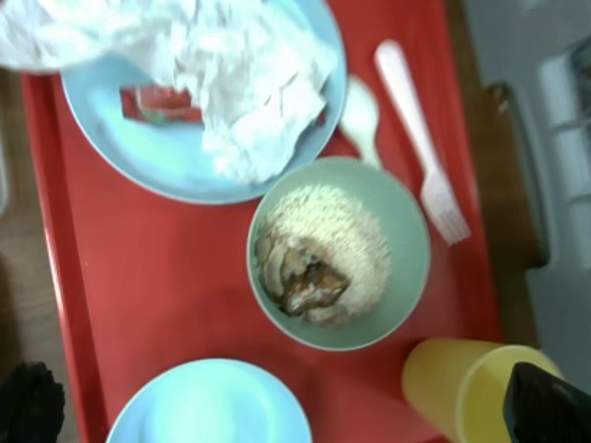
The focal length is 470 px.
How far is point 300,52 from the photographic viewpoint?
321mm

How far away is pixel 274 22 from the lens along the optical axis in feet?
1.055

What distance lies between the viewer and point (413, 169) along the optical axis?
357 mm

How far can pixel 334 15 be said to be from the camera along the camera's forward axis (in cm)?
34.6

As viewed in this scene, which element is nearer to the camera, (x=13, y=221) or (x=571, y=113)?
(x=13, y=221)

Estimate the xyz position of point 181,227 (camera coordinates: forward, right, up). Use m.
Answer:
(0.309, -0.076, -0.004)

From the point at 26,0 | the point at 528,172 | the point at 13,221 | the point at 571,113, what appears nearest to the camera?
the point at 26,0

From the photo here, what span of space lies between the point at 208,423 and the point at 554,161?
302 millimetres

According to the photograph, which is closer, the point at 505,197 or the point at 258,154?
the point at 258,154

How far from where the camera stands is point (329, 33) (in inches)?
12.73

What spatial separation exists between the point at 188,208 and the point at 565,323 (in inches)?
11.55

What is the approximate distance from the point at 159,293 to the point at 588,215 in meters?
0.297

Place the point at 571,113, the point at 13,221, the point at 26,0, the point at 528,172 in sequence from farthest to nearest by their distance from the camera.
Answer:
the point at 528,172 > the point at 571,113 > the point at 13,221 > the point at 26,0

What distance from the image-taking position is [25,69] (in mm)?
252

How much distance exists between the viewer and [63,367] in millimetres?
287

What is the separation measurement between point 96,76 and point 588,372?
1.320ft

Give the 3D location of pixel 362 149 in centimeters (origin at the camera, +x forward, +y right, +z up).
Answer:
(34.1, 4.8, 5.2)

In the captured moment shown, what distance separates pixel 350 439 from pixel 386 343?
0.238ft

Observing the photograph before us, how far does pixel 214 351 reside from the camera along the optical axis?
0.310 meters

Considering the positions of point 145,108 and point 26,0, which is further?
point 145,108

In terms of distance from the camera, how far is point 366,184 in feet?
1.015

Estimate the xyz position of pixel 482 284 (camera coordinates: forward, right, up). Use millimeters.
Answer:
(357, 142, -48)

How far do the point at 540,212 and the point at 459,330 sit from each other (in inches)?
4.46
